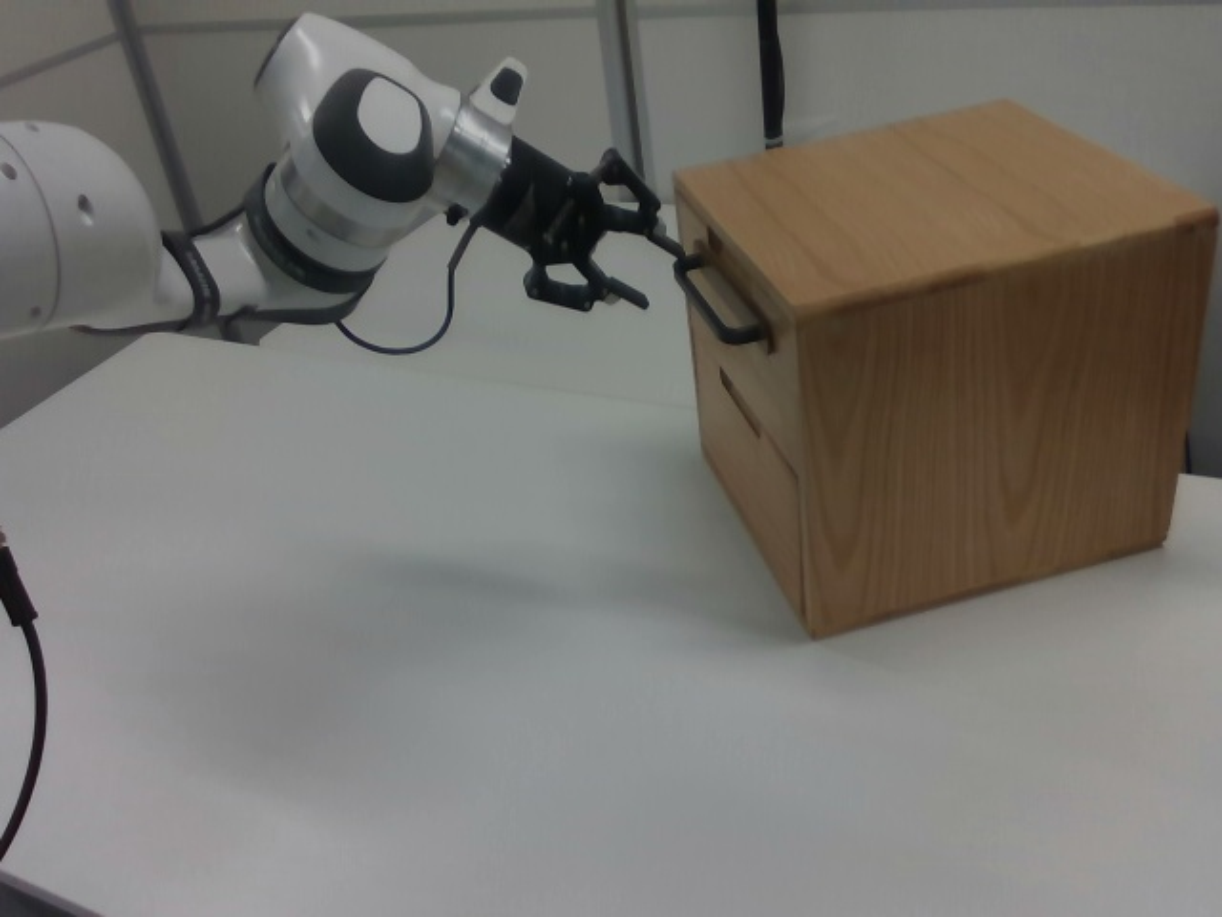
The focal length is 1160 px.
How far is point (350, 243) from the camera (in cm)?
80.2
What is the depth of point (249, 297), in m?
0.81
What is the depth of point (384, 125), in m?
0.78
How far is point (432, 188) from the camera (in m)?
0.88
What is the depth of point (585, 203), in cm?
93.5
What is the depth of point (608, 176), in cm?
93.3
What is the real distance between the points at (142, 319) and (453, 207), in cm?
26.6
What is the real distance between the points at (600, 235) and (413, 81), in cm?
19.5
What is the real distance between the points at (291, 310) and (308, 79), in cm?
16.1
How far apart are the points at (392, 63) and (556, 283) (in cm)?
22.7
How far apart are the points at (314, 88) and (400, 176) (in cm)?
9.0
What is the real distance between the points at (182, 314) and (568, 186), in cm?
32.3
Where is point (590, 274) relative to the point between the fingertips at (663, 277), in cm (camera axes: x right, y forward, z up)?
-6.2, -3.3, -0.2
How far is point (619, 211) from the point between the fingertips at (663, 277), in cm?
7.4
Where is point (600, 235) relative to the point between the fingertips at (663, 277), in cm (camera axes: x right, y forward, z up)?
-5.4, -4.4, 2.8
